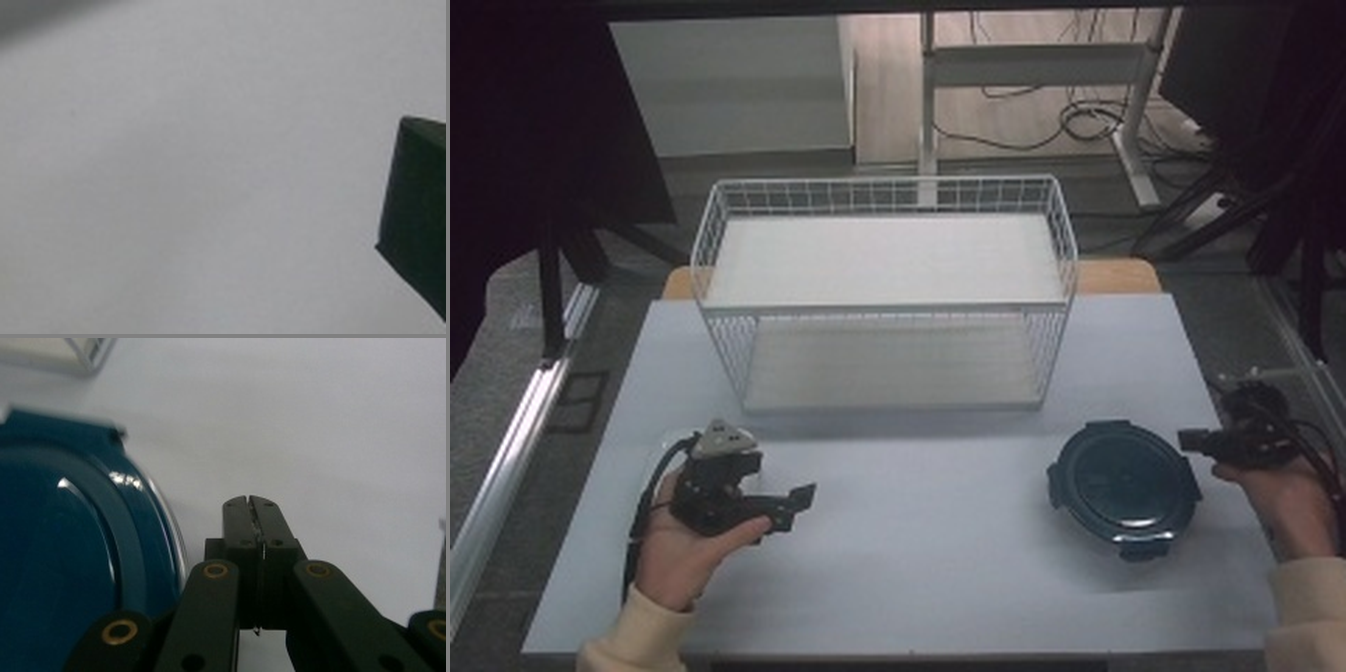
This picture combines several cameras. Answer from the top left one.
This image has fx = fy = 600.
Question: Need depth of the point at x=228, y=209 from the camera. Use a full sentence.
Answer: In this image, the depth of the point at x=228, y=209 is roughly 208 millimeters.

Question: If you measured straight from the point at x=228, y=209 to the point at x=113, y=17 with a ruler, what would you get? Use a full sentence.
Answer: The distance separating the point at x=228, y=209 and the point at x=113, y=17 is roughly 89 millimeters.

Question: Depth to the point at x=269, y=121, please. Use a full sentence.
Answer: The point at x=269, y=121 appears at a camera distance of 231 millimeters.

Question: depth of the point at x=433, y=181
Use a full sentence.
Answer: The point at x=433, y=181 appears at a camera distance of 98 millimeters.

